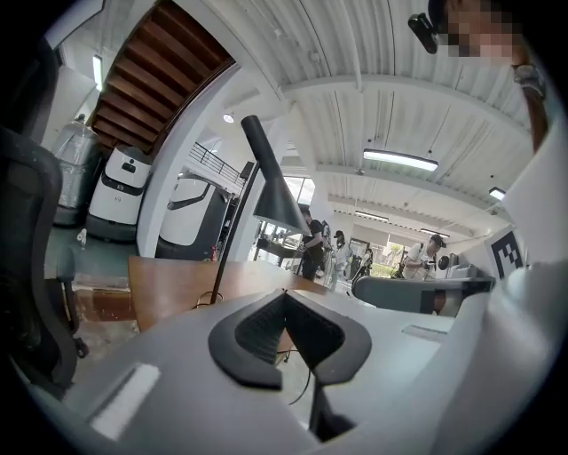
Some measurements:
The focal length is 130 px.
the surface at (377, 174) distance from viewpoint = 2.37 m.
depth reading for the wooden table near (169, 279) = 0.37 m.
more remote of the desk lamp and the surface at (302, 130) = The surface at (302, 130).
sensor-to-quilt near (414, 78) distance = No quilt in this image.
